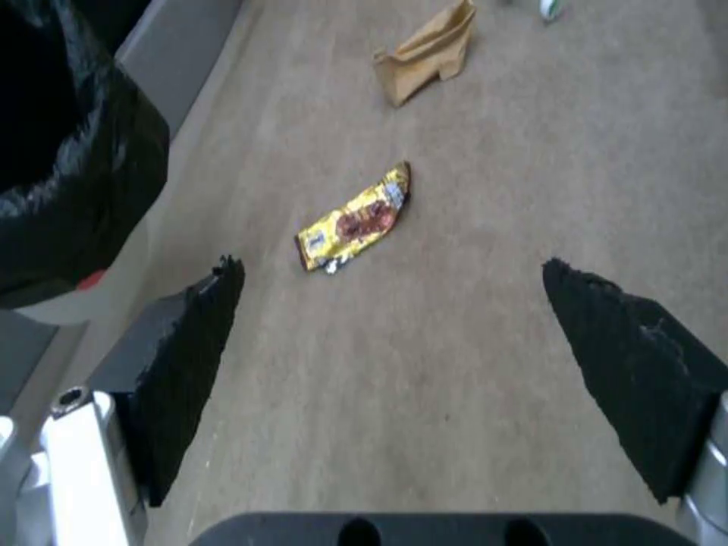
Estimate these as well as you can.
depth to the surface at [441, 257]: 50 centimeters
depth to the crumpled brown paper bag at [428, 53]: 65 centimeters
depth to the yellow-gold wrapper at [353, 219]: 58 centimeters
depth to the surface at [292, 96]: 84 centimeters
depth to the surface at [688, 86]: 46 centimeters
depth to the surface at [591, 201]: 45 centimeters
